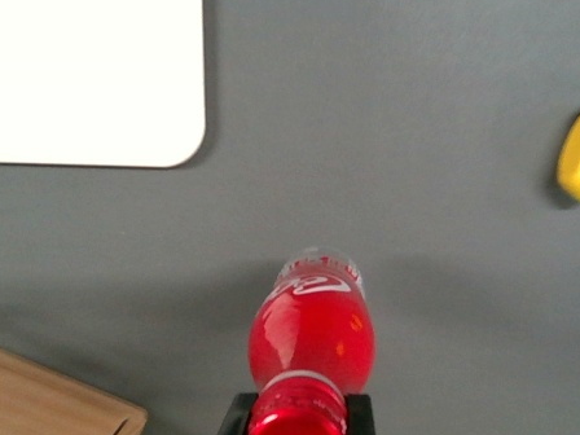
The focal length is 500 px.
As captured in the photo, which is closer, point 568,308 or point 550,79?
point 550,79

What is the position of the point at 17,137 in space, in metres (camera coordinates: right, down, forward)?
(-0.214, -0.062, 0.412)

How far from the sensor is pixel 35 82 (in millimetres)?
405

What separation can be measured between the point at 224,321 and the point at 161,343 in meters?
0.060

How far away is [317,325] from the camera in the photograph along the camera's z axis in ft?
0.593

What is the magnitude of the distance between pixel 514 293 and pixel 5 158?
0.432 metres

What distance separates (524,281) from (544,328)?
0.048 m

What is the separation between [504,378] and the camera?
0.424 m

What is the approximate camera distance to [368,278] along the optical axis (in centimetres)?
41.7

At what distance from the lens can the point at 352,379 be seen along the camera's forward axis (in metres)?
0.173

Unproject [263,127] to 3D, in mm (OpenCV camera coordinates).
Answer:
(-20, -70, 402)

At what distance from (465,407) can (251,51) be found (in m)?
0.355

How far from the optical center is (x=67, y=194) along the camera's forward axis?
0.421 metres

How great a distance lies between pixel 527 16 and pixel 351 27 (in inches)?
5.31

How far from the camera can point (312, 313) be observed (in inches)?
7.33

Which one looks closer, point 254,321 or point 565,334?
point 254,321

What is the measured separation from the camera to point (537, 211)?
0.399 meters

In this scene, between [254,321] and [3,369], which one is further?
[3,369]

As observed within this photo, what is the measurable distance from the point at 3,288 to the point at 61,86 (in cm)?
17.9

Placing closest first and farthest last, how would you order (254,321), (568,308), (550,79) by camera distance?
(254,321)
(550,79)
(568,308)

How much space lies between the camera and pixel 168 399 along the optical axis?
0.446m

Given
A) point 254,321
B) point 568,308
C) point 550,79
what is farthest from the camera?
point 568,308

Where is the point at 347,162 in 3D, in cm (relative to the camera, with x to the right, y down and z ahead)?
(4.7, -4.4, 40.3)
